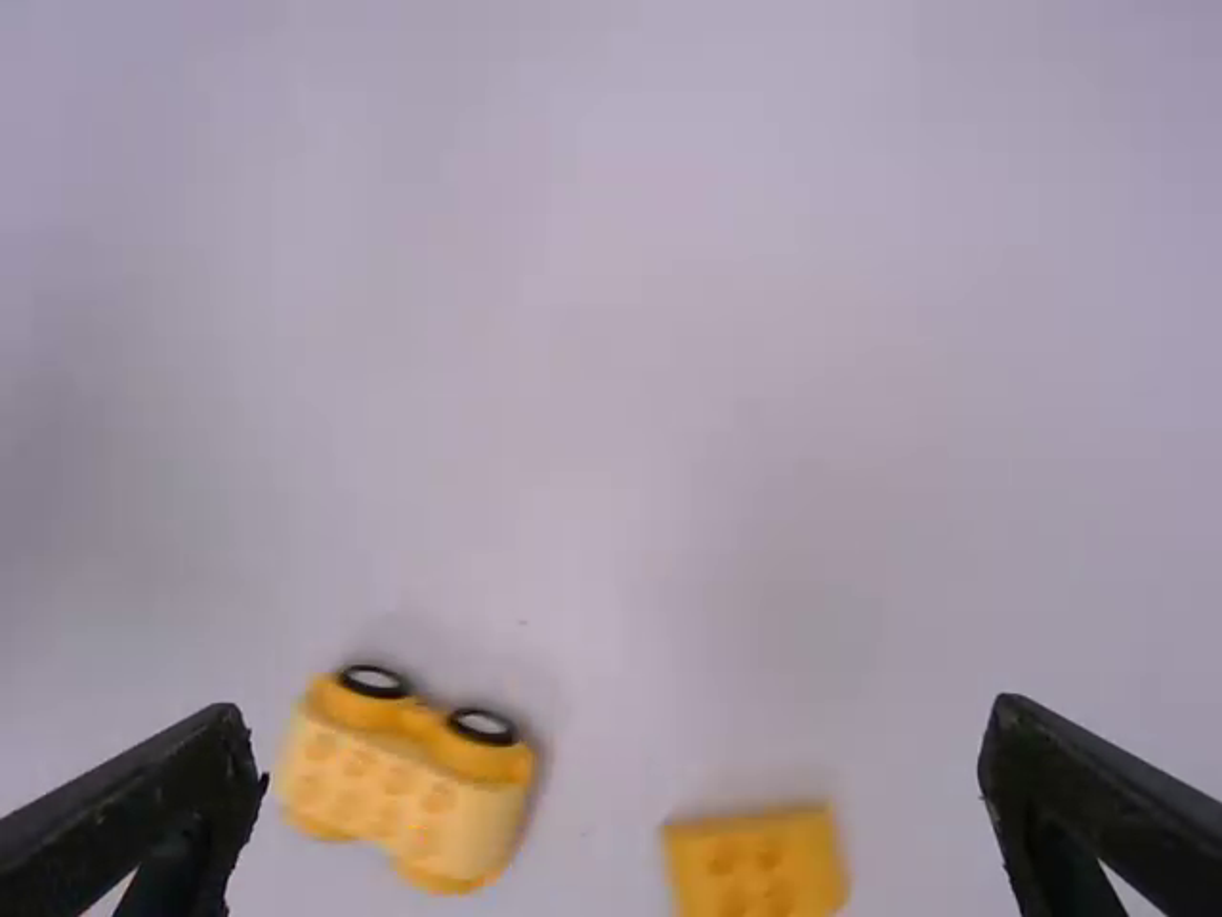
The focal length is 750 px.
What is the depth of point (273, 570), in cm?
31.5
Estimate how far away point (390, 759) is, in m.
0.259
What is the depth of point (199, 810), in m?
0.083
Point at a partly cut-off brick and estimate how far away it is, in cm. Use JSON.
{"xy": [758, 868], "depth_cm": 25.1}
